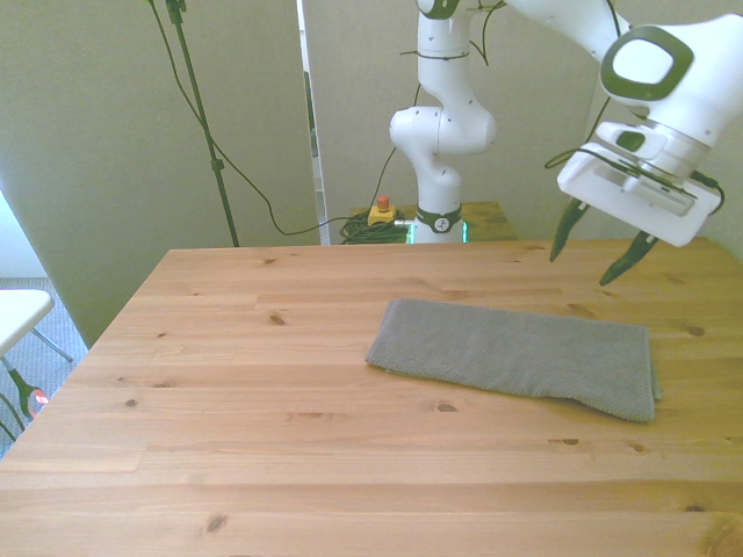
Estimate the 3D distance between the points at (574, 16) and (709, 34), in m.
0.227
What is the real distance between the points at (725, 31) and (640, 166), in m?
0.165
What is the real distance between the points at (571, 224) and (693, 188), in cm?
15.3
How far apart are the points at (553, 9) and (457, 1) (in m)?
0.183
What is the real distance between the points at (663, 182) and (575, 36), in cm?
30.5
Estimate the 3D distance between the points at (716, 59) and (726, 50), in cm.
1.2
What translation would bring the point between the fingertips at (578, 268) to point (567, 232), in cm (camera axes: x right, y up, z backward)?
-3.1, 5.2, 3.0
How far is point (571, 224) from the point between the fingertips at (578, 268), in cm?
7.7
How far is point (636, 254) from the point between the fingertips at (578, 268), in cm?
7.9
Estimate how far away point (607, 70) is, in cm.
60.2
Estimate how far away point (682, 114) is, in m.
0.553
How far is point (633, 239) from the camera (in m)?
0.657
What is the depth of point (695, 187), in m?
0.599
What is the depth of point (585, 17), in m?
0.709
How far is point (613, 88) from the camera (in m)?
0.605
